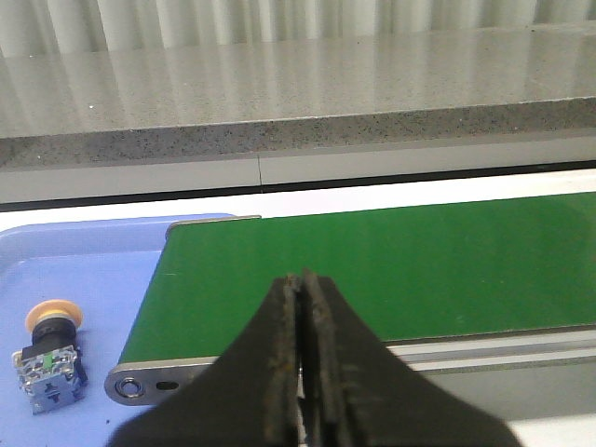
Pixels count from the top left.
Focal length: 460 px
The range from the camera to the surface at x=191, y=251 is 34.5 cm.
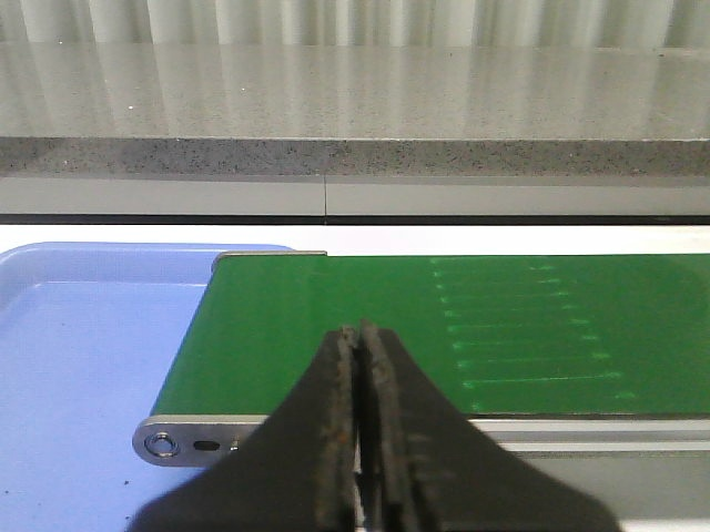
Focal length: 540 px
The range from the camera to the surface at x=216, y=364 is 28.3 cm.
